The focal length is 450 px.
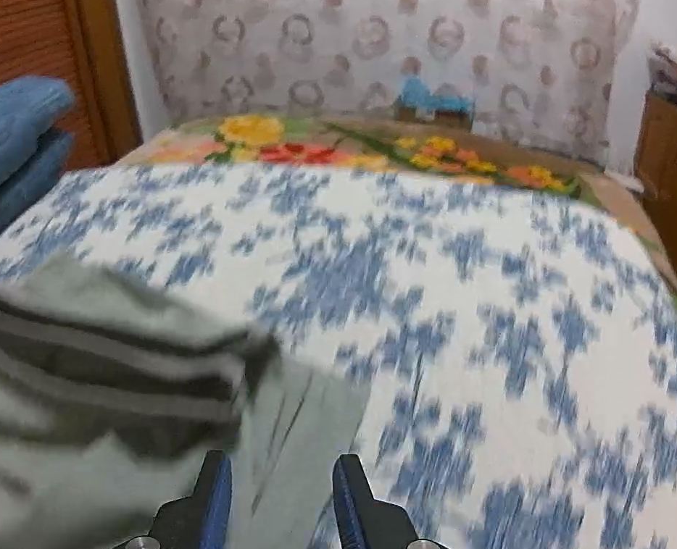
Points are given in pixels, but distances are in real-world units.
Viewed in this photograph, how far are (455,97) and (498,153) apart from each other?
75.2cm

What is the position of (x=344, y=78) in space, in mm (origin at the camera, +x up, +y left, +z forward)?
(905, -50, 1921)

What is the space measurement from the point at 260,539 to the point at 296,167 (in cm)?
30.0

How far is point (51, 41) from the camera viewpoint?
92.3 cm

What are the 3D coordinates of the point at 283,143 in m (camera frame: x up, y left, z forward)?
(0.380, 0.149, 1.241)

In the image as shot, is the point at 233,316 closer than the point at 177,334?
No

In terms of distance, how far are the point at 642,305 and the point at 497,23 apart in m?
1.837

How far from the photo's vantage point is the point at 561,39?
1556 mm

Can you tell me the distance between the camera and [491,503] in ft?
0.478

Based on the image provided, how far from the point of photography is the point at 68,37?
98.6 centimetres

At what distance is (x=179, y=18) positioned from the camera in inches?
71.90

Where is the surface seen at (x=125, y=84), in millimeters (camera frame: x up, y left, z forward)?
(1028, 1043, 1973)

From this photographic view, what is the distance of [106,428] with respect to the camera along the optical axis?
5.84 inches

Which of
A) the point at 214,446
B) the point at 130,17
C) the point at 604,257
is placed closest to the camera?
the point at 214,446

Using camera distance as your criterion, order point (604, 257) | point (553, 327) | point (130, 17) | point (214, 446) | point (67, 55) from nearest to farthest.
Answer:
point (214, 446), point (553, 327), point (604, 257), point (67, 55), point (130, 17)

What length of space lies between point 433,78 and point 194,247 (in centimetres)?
185.9

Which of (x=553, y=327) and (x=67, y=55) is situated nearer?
(x=553, y=327)

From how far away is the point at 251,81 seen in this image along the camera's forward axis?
1995 mm

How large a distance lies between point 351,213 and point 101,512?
9.69 inches

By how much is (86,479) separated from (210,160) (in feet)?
3.619

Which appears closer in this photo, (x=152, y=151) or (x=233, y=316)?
(x=233, y=316)

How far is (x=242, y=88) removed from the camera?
202.1 centimetres

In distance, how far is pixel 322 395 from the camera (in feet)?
0.599
